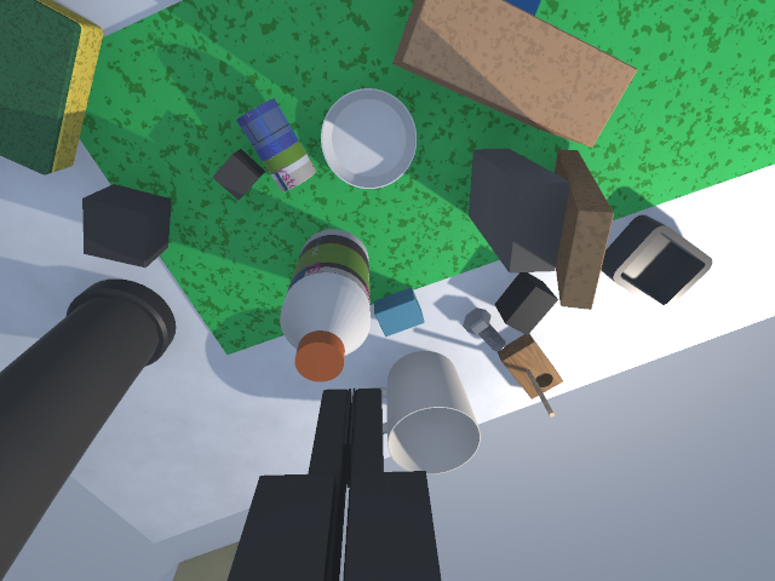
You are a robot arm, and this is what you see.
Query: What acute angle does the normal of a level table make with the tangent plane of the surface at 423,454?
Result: About 2°.
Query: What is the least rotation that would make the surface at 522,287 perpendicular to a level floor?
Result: About 0°.
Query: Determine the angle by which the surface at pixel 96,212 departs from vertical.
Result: About 90°.
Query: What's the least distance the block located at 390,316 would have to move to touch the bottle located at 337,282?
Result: About 2.4 cm.
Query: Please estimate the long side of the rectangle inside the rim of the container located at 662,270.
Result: About 6.2 cm.
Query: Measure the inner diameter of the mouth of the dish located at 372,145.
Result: About 7.4 cm.
